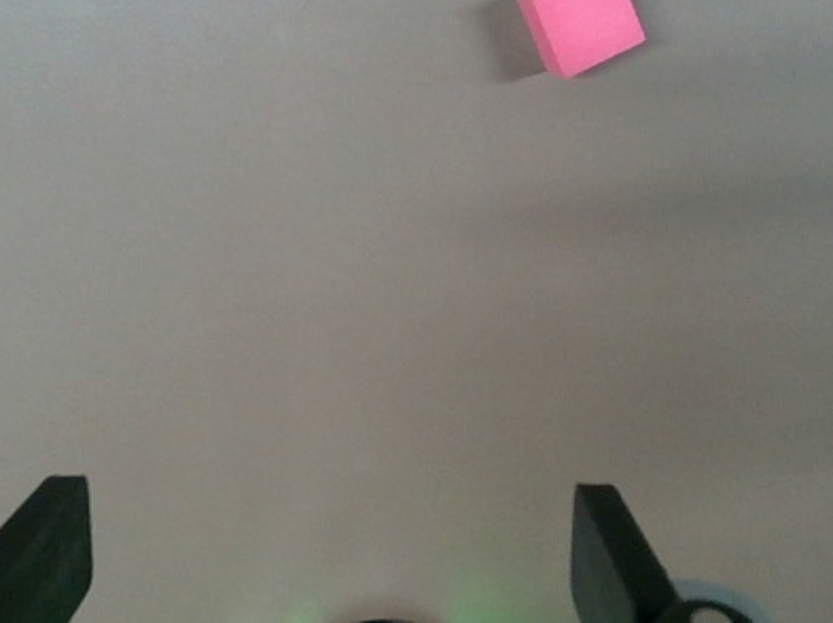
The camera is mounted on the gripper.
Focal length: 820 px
**Question:** depth of the pink cube
Measure in inches. Reply in plain English.
**Answer:** The pink cube sits about 21 in away.

**Question:** Tell me the horizontal and vertical moves to align the end effector with the pink cube. Measure in inches. Reply in plain English.
**Answer:** Slide 6 in to the right and 6 in up.

